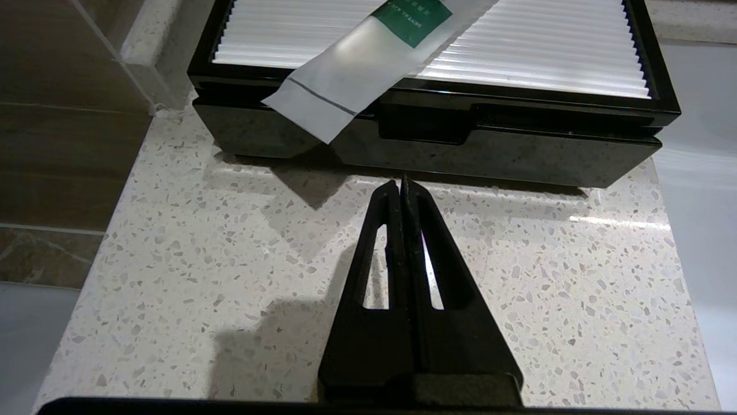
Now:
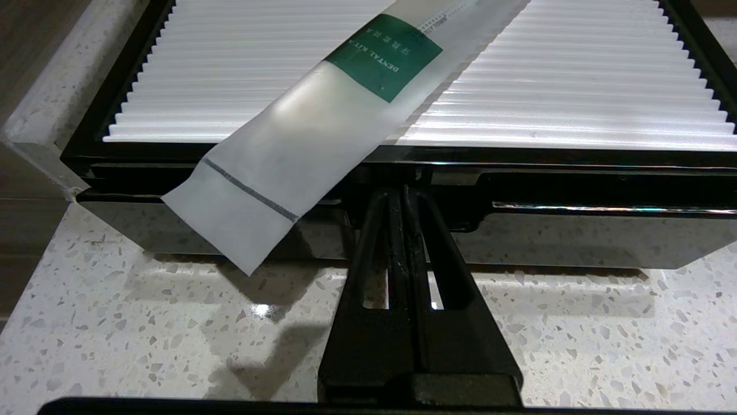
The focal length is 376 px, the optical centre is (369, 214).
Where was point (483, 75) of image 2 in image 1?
[479, 34]
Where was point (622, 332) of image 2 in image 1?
[562, 231]
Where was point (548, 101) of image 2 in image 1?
[522, 56]
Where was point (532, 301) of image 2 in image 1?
[502, 207]
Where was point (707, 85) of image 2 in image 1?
[636, 53]
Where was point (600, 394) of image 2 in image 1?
[540, 268]
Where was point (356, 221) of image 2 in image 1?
[383, 132]
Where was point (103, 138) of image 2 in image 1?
[212, 61]
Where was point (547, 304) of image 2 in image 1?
[513, 209]
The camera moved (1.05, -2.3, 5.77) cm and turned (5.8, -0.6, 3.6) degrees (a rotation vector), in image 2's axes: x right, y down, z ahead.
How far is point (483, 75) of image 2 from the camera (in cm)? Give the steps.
Match in image 1: (479, 34)
Lens distortion: small
Without the rotation = (479, 34) rotated by (-5.8, 0.6, -3.6) degrees = (469, 72)
Parallax in x = 469 - 483 = -14 px
Pixels from centre = 469 - 369 = 100 px
Depth = (focal length * move right - pixels from centre * move ahead) / parallax = (376 * 1.05 - 100 * 5.77) / (-14) = (394.8 - 577) / (-14) = -182.2 / (-14) = 13.0 cm
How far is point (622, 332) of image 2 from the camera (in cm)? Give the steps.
Match in image 1: (562, 231)
Lens distortion: small
Without the rotation = (562, 231) rotated by (-5.8, 0.6, -3.6) degrees = (571, 257)
Parallax in y = 257 - 332 = -75 px
Pixels from centre = 257 - 214 = 43 px
Depth = (focal length * move down - pixels from centre * move ahead) / parallax = (376 * (-2.3) - 43 * 5.77) / (-75) = (-864.8 - 248.11) / (-75) = -1112.91 / (-75) = 14.8 cm
